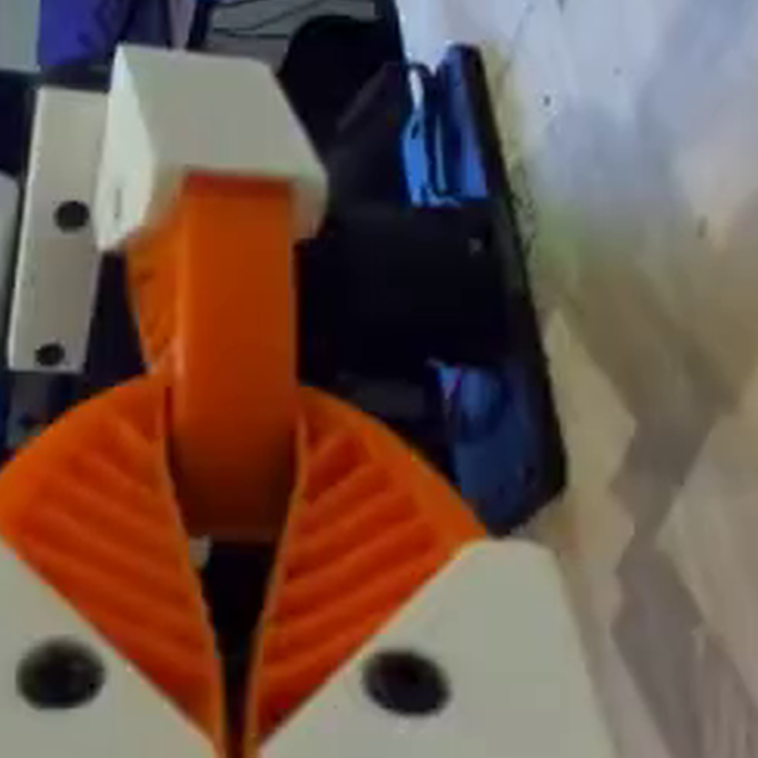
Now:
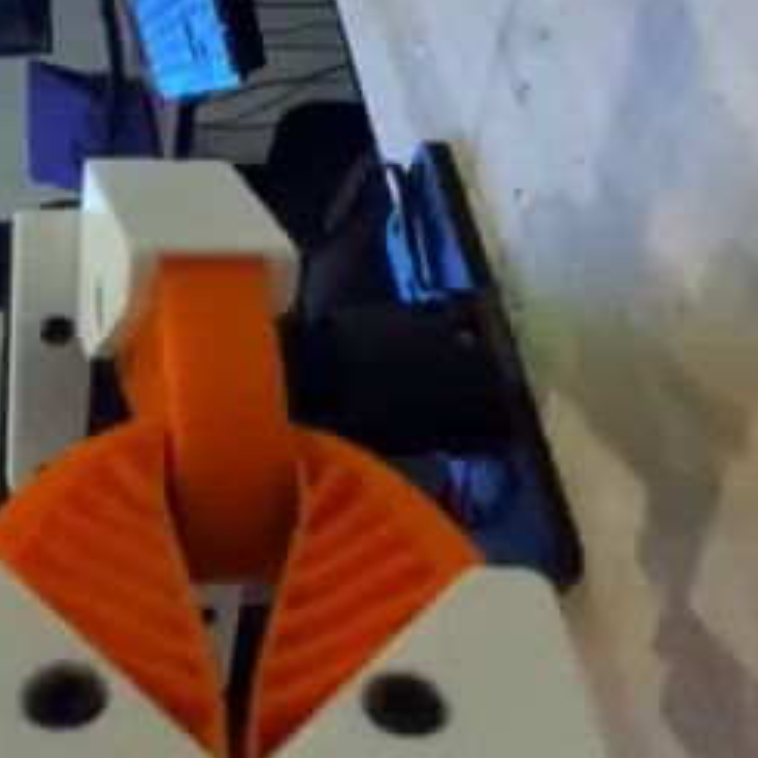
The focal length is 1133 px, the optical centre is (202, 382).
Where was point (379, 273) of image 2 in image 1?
[391, 174]
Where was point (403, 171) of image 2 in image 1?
[429, 72]
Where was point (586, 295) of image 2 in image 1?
[604, 211]
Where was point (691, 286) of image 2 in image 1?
[716, 205]
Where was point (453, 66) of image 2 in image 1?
out of view
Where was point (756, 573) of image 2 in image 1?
[741, 499]
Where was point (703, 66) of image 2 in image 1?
out of view
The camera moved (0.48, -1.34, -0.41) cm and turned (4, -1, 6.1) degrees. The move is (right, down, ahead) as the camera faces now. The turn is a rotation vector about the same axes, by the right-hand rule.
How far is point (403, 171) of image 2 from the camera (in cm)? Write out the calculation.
Match in image 1: (429, 72)
Lens distortion: small
Without the rotation = (429, 72) rotated by (-4, 1, -6.1) degrees = (416, 132)
Disparity in y = 132 - 171 = -39 px
Pixels from centre = 132 - 382 = -250 px
Depth = (focal length * move down - pixels from centre * move ahead) / disparity = (1133 * (-1.34) - (-250) * (-0.41)) / (-39) = (-1518.22 - 102.5) / (-39) = -1620.72 / (-39) = 41.6 cm
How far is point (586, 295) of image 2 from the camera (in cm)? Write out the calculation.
Match in image 1: (604, 211)
Lens distortion: small
Without the rotation = (604, 211) rotated by (-4, 1, -6.1) degrees = (606, 248)
Disparity in y = 248 - 295 = -47 px
Pixels from centre = 248 - 382 = -134 px
Depth = (focal length * move down - pixels from centre * move ahead) / disparity = (1133 * (-1.34) - (-134) * (-0.41)) / (-47) = (-1518.22 - 54.94) / (-47) = -1573.16 / (-47) = 33.5 cm
